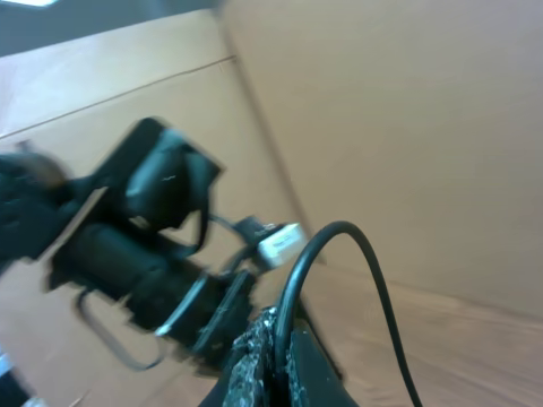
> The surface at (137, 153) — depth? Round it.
Around 0.25 metres.
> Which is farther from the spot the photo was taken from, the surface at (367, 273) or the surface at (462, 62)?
The surface at (367, 273).
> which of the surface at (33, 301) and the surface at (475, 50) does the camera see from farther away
The surface at (33, 301).
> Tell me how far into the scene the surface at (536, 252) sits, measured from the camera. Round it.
Around 0.55 metres.
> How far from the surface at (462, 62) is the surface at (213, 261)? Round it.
Around 0.75 metres.
